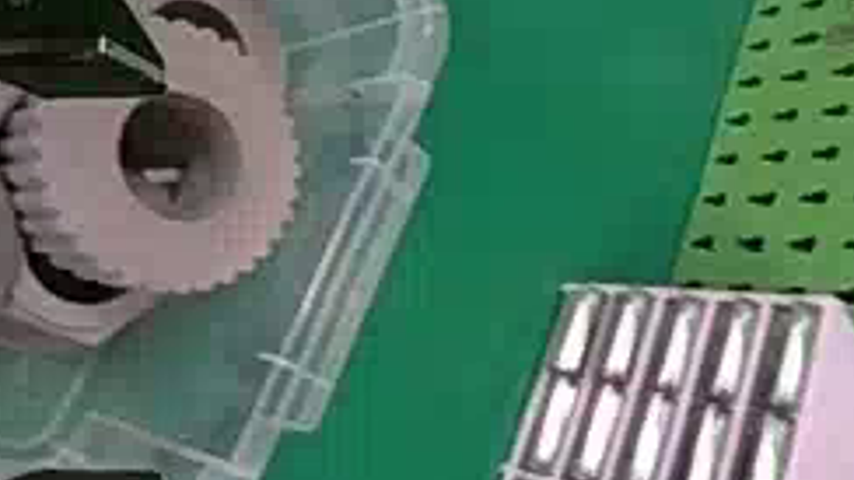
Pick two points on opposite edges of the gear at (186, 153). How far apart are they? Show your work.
Physical span ≈ 11.3 cm
Edge pixels: (49, 254), (275, 89)
Span in pixels = √((275 - 49)² + (254 - 89)²) = 280 px
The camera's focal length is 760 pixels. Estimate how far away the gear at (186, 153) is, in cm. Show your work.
Depth = focal length · physical span / span in pixels = 760 · 11.3 / 280 = 30.7 cm
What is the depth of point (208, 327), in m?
0.338
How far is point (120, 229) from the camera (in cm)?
28.4
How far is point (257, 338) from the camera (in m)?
0.308
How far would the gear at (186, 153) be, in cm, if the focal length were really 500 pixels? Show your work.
Depth = focal length · physical span / span in pixels = 500 · 11.3 / 280 = 20.2 cm
